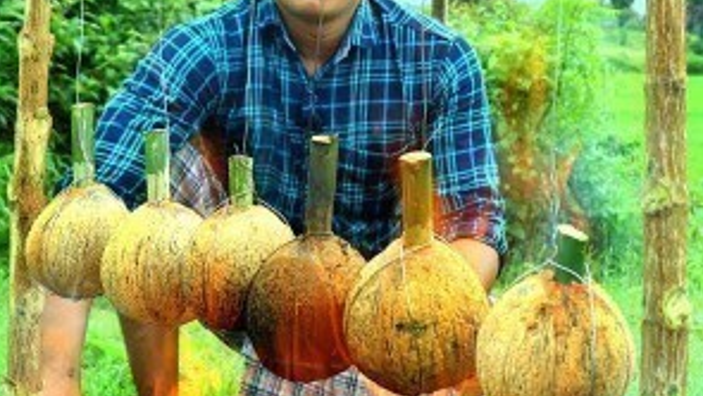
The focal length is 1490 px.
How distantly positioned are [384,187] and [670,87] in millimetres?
1804

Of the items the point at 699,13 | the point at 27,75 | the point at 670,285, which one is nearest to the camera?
the point at 670,285

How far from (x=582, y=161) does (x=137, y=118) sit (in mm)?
3272

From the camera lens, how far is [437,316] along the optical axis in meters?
2.20

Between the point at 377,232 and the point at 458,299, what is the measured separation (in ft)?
5.65

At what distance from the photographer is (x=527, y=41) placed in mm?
6209

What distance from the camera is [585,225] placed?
20.1 ft

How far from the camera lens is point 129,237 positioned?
2.54m

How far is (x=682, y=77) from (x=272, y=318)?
73cm

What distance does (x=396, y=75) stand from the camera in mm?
3703

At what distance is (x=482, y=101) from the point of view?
365cm

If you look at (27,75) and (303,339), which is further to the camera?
(27,75)

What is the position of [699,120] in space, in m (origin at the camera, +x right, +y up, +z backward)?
(1.89, 0.42, -8.15)

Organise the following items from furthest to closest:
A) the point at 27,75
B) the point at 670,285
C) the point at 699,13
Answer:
1. the point at 699,13
2. the point at 27,75
3. the point at 670,285

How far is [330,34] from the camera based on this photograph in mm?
3606

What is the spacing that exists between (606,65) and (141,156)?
3163 mm

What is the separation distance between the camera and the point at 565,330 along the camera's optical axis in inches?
82.8

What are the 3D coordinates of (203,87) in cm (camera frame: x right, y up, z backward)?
(-37, 27, -371)

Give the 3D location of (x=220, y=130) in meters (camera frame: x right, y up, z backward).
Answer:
(-0.34, 0.17, -3.85)

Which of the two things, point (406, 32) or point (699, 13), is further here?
point (699, 13)

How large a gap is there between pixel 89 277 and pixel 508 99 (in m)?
3.76

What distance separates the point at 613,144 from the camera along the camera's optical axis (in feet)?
21.9

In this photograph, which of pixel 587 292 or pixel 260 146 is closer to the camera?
pixel 587 292
